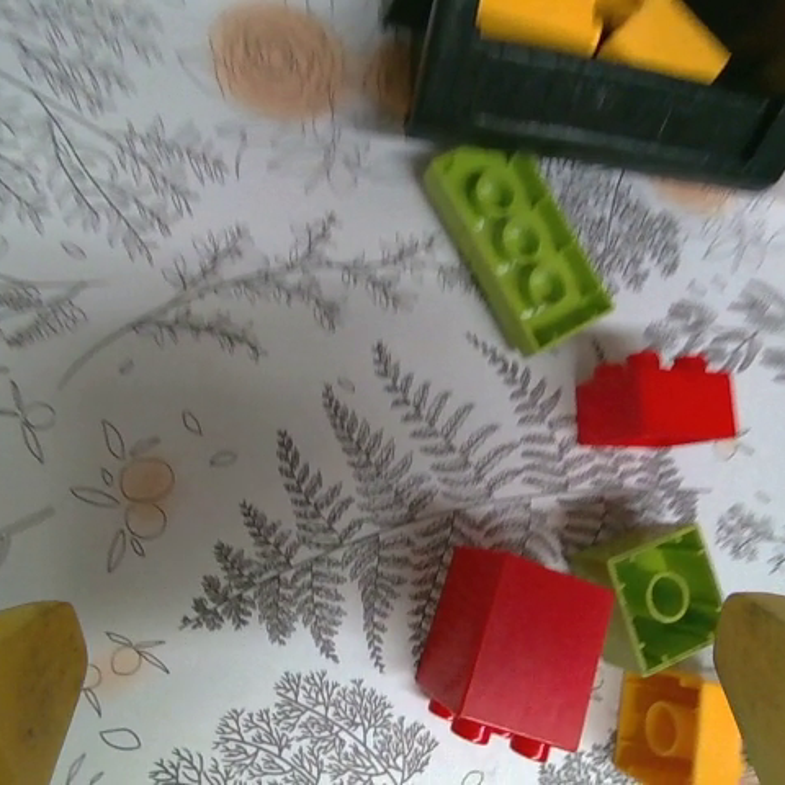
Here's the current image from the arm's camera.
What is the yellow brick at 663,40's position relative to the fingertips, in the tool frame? Right: 8.1 cm, up: 8.5 cm, forward: 14.7 cm
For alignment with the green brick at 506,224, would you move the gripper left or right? Right
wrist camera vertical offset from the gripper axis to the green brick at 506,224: Up: 3.4 cm
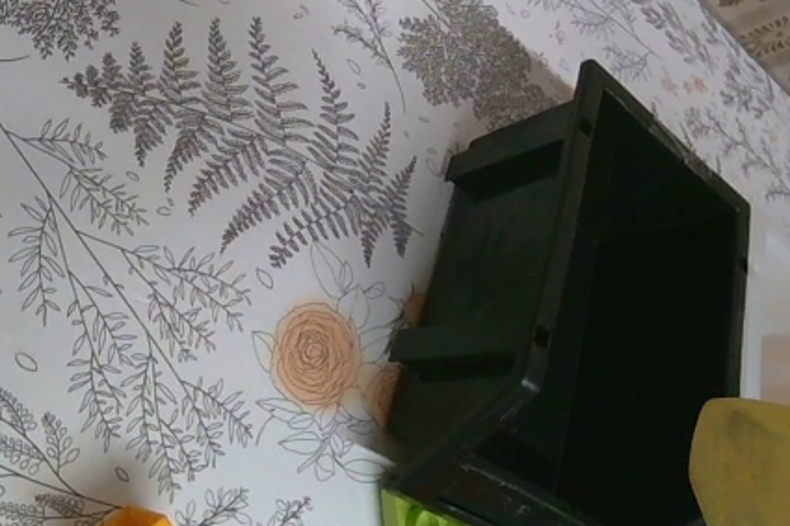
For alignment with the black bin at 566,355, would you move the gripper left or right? Right
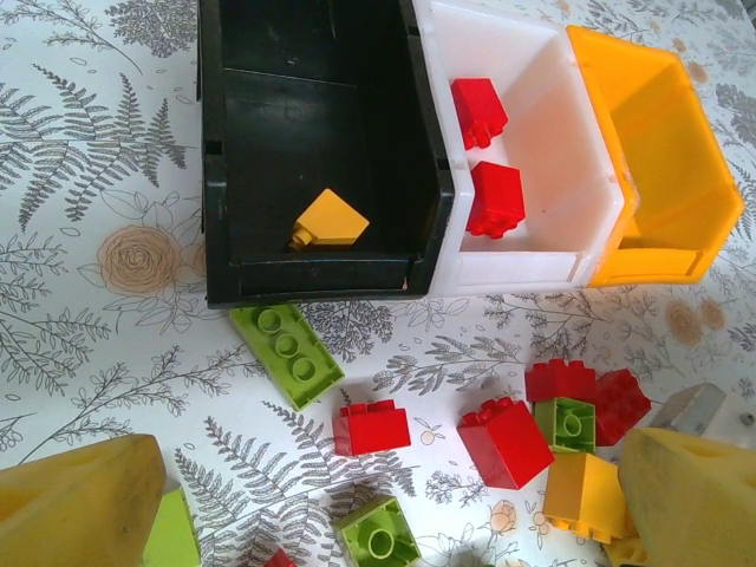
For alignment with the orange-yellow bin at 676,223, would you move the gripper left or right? Right
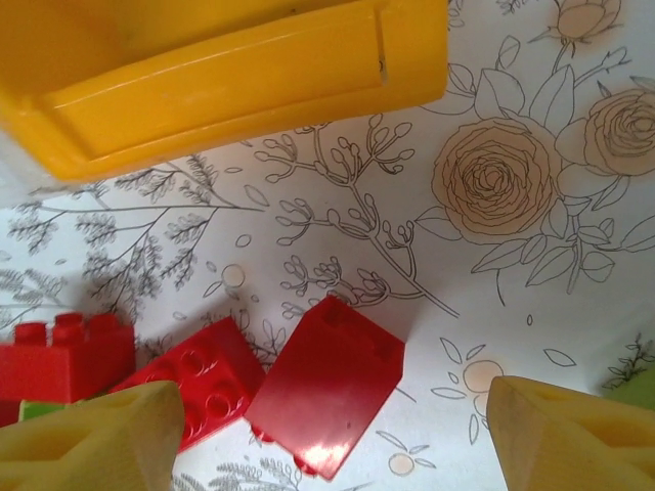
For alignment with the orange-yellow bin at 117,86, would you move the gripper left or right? Left
